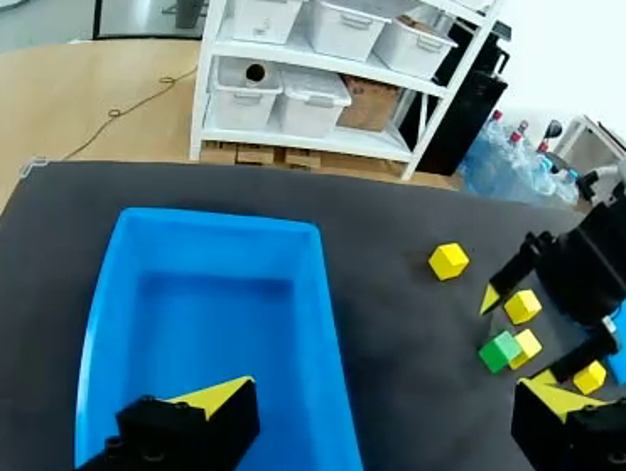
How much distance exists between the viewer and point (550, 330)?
15.04 inches

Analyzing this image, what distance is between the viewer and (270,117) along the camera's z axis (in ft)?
5.13

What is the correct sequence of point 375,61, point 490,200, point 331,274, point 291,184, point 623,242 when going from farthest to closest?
1. point 375,61
2. point 490,200
3. point 291,184
4. point 331,274
5. point 623,242

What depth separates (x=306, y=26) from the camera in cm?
136.8

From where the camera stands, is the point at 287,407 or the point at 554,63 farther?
the point at 554,63

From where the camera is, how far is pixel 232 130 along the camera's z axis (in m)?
1.50

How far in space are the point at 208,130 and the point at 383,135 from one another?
0.90 metres

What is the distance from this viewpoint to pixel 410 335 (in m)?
0.33

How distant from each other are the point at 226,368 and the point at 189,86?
2.12 meters

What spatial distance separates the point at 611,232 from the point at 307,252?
24.3 cm

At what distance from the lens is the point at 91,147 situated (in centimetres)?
142.7

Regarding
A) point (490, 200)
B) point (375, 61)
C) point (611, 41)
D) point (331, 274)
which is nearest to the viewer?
point (331, 274)

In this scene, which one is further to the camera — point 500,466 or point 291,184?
point 291,184

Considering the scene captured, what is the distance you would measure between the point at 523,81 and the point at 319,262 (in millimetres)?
2455

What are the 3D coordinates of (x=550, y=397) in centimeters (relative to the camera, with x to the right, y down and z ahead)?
(6.4, 4.6, 7.5)

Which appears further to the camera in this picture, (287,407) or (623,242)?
(287,407)

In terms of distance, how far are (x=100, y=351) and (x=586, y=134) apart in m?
3.32

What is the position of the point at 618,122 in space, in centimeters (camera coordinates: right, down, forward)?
(261.8, -108.1, 216.0)

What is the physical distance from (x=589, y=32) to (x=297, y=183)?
265.8cm

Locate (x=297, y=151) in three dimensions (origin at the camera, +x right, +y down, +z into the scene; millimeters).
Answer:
(-83, -412, 1716)

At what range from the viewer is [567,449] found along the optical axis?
0.06 metres

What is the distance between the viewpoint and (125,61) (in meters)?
2.04

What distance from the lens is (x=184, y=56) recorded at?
2.28 m
